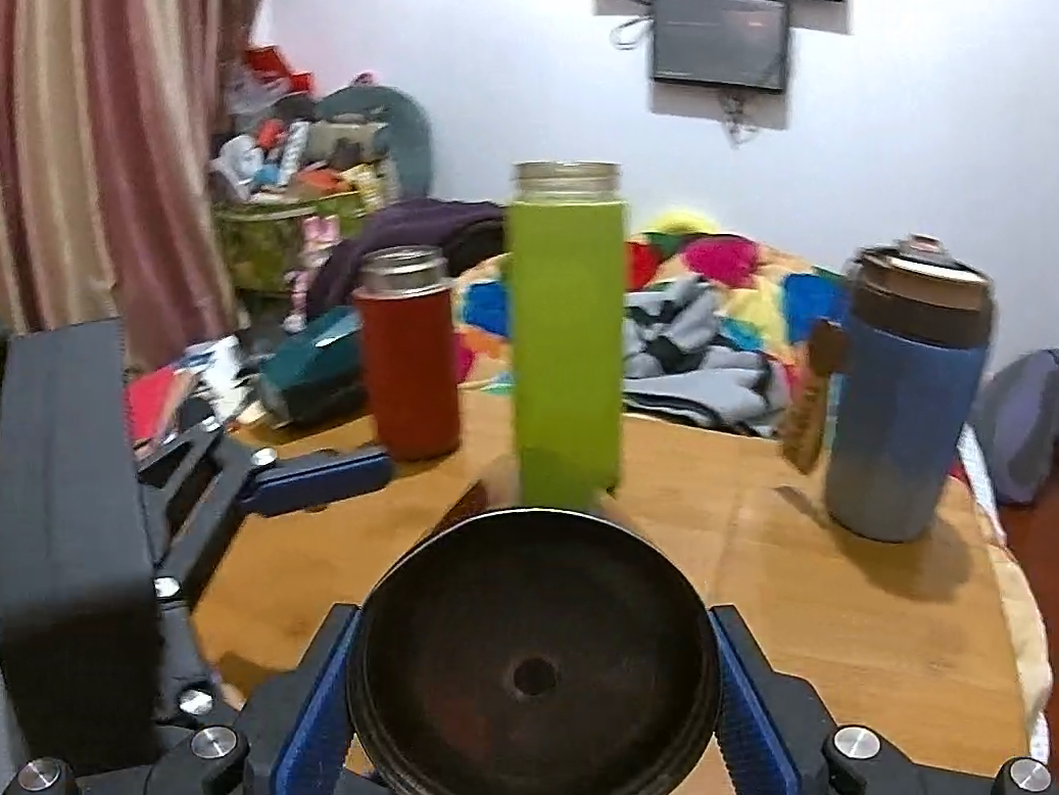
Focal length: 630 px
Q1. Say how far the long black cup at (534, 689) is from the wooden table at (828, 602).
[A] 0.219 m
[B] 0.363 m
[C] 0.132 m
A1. A

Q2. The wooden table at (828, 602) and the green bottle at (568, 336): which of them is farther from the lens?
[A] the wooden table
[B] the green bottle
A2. B

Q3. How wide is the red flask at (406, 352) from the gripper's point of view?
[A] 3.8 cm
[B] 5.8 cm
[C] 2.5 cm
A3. B

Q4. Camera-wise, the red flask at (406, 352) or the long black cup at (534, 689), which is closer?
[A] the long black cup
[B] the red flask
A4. A

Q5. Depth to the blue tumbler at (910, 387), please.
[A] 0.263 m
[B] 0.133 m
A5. A

